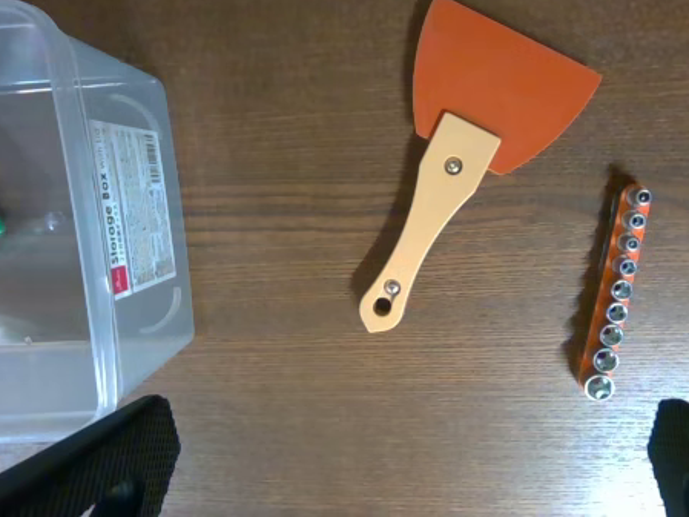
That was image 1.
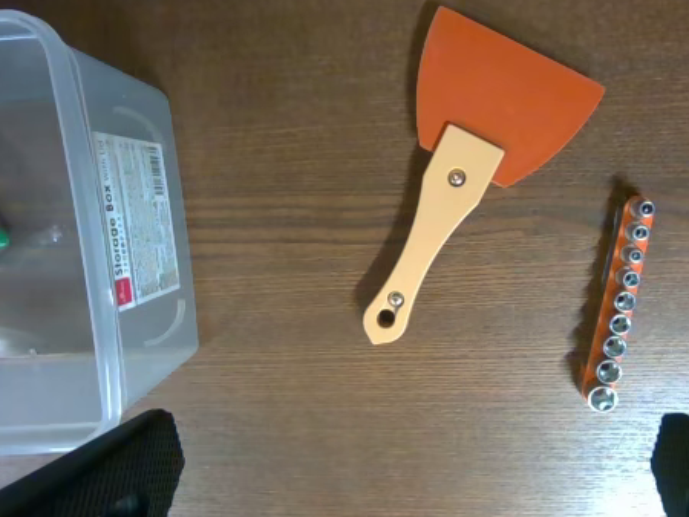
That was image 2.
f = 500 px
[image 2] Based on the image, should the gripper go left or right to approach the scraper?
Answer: Right.
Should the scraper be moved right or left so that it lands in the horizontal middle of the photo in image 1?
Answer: Left.
